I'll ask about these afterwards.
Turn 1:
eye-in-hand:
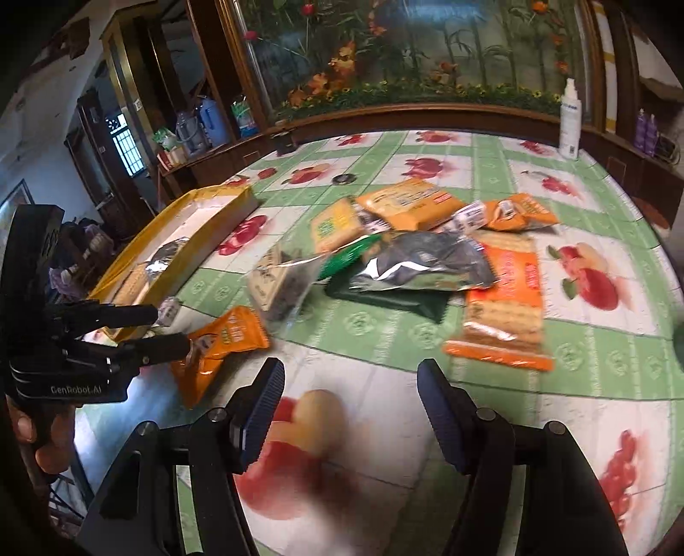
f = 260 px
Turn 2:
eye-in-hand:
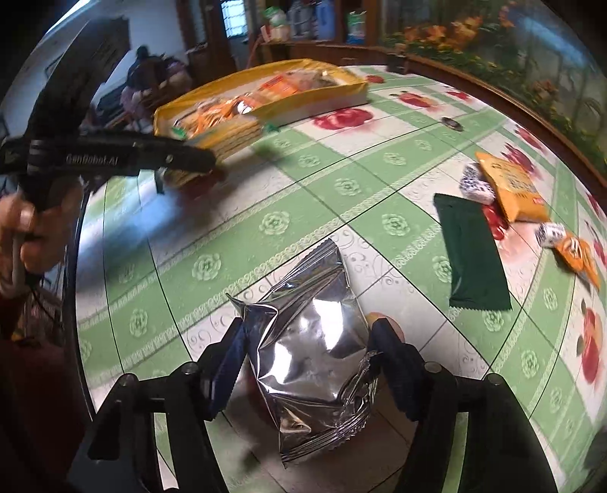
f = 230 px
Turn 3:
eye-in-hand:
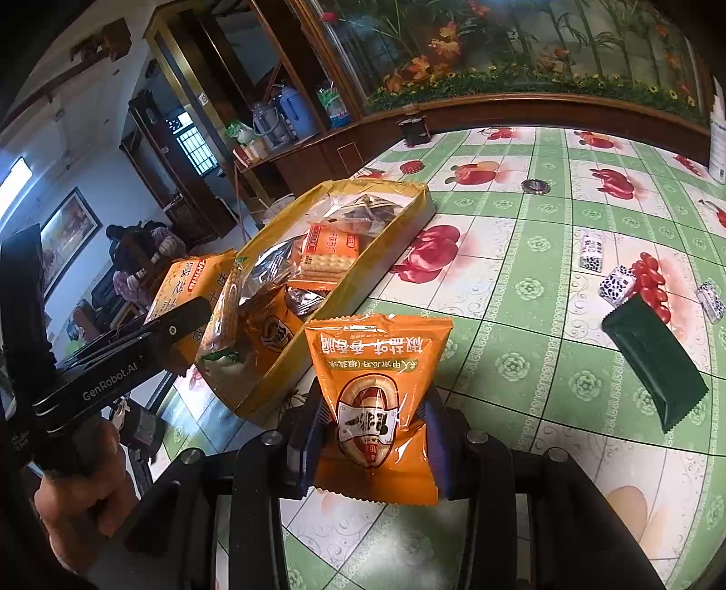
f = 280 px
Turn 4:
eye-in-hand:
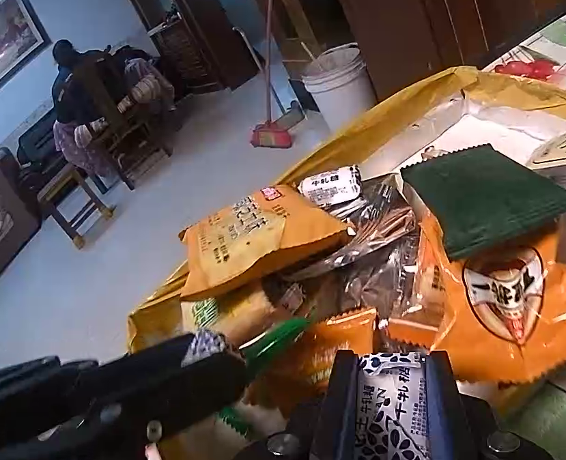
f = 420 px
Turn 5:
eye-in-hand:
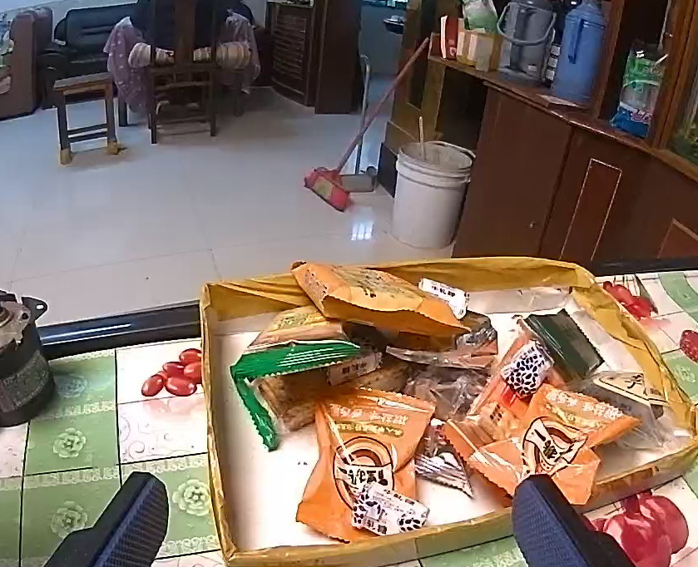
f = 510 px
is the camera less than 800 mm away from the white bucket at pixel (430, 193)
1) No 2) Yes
1
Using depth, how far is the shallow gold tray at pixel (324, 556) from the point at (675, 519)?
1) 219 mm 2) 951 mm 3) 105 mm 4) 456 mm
1
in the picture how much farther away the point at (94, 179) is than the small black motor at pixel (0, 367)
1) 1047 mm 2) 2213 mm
2
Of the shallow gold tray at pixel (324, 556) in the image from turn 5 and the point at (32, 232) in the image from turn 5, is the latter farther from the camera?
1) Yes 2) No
1
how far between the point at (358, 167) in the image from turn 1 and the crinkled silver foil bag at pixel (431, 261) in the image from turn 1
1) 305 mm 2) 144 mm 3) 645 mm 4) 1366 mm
1
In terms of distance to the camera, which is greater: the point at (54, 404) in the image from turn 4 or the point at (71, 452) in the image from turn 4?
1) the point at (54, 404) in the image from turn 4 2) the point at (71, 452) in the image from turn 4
1
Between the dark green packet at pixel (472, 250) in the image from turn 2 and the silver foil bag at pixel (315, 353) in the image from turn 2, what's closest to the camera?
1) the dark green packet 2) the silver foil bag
2
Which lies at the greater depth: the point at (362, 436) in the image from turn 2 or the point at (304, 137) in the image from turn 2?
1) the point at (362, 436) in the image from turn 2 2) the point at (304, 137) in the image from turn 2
2
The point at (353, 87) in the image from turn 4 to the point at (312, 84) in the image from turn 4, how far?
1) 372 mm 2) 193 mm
2
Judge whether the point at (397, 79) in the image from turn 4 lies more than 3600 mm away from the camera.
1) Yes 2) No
2
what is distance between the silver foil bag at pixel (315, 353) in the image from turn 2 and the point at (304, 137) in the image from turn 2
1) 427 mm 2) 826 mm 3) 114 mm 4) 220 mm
4
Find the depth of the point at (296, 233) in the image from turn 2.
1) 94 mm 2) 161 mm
2
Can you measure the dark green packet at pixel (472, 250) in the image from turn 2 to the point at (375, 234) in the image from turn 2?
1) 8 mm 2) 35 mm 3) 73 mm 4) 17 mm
3
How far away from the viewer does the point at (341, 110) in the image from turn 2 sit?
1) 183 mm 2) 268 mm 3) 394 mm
2
